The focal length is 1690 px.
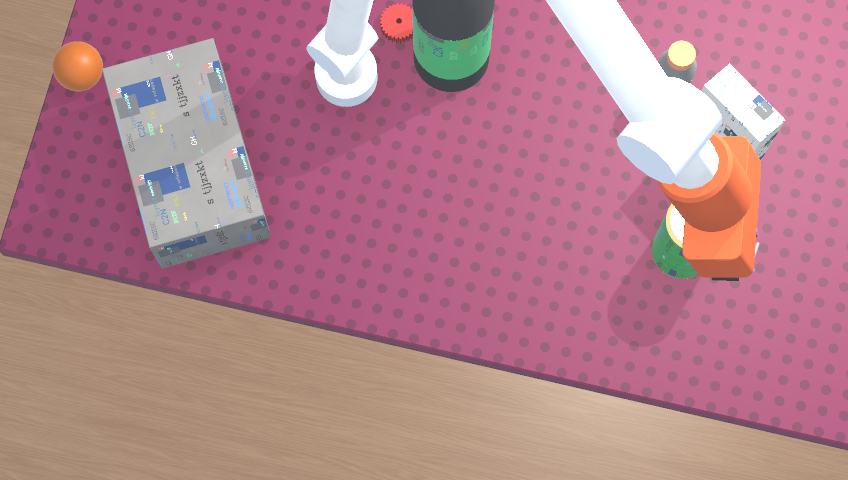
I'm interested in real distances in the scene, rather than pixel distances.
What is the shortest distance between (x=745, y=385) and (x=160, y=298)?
4.081 feet

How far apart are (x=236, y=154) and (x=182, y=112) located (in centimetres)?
7.7

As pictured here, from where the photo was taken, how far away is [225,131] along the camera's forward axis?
1838mm

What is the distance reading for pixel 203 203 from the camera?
181.7 centimetres

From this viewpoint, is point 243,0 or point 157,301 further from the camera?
point 157,301

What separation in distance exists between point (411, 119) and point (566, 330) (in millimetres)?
302

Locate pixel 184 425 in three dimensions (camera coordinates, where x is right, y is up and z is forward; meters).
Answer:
(-0.391, -0.303, 2.754)

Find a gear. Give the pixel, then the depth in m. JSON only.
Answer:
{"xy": [393, 20], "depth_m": 1.956}

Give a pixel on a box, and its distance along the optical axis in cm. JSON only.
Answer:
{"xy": [185, 153], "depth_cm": 183.2}

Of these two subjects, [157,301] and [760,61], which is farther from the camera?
[157,301]

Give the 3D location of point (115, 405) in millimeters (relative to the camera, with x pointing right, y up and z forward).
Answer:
(-505, -271, 2763)

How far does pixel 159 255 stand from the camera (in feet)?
6.038

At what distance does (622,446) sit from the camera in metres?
2.743

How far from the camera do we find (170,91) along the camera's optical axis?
1.851 m

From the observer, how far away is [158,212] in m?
1.814

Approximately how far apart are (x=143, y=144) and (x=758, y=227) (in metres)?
0.691

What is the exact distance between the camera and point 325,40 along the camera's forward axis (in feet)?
5.958

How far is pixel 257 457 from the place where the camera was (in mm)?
2740

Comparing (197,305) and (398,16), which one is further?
(197,305)
